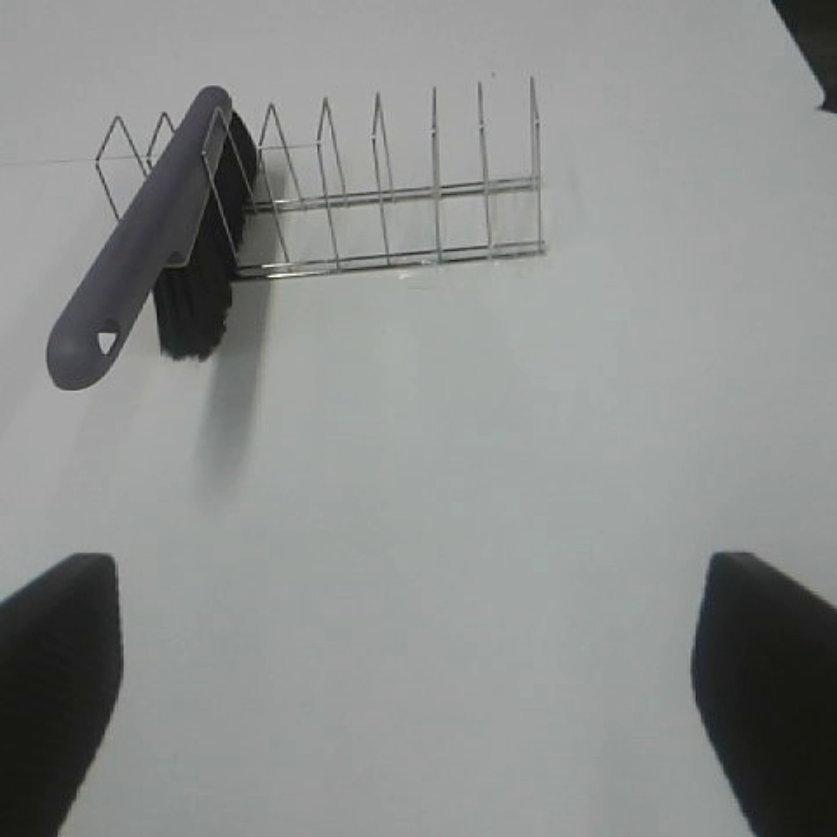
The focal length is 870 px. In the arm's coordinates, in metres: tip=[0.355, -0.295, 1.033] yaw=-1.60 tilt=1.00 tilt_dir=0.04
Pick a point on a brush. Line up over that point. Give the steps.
Brush: at (145, 264)
Where the gripper would land: below the image
Offset right in the image: about -0.161 m
Offset up in the image: about 0.294 m
Image right, in the arm's axes = (cos(yaw), sin(yaw)) = (cos(-1.60), sin(-1.60)) = (-0.029, -1.000)
Image up, in the arm's axes = (-sin(yaw), cos(yaw)) = (1.000, -0.029)
Move = offset right * image right + offset up * image up = -0.161 * (-0.029, -1.000) + 0.294 * (1.000, -0.029) = (0.299, 0.152) m
Target = tip + move = (0.355, -0.295) + (0.299, 0.152) = (0.654, -0.143) m
Distance to move = sqrt(0.299^2 + 0.152^2) = 0.335 m
Lined up already (within 0.02 m)? 0.335 >= 0.02, so no
